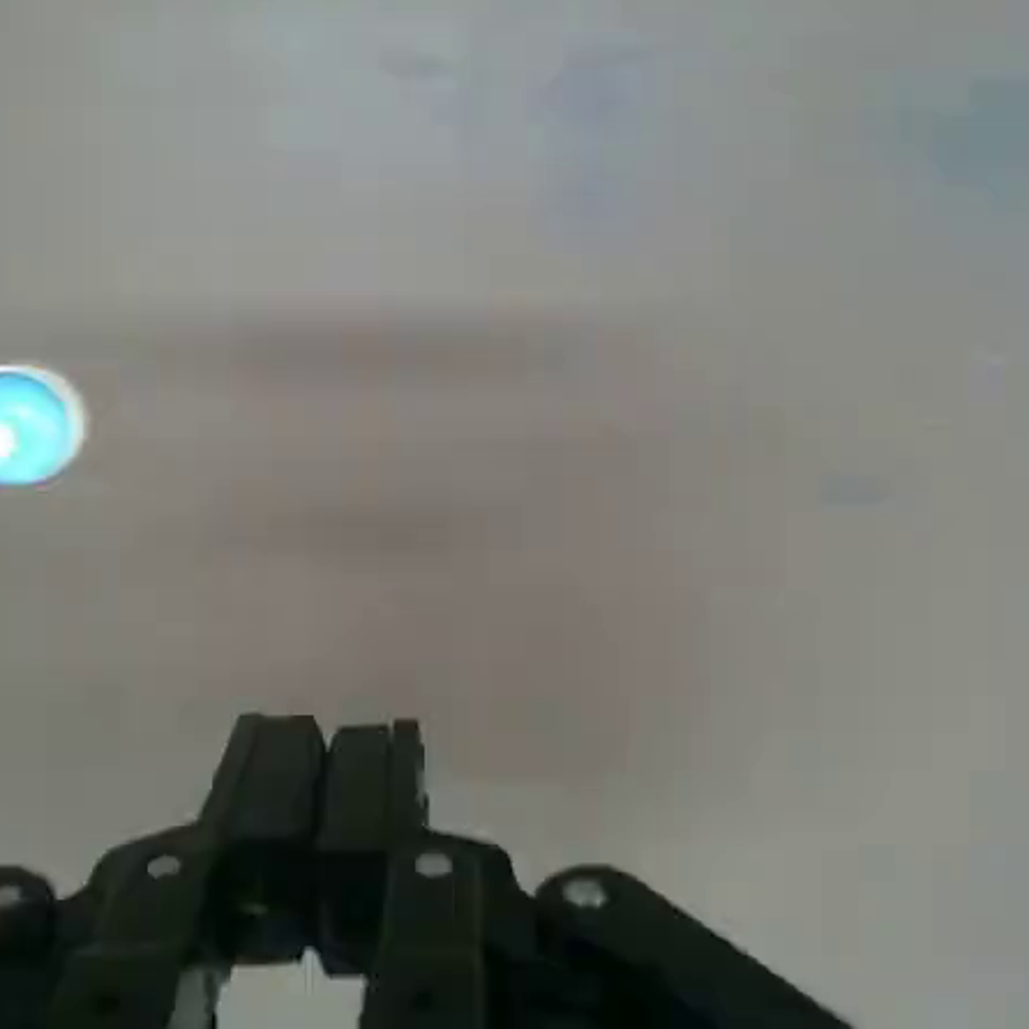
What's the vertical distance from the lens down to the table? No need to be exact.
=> approx. 46 cm
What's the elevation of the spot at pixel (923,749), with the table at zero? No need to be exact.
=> approx. 0 cm
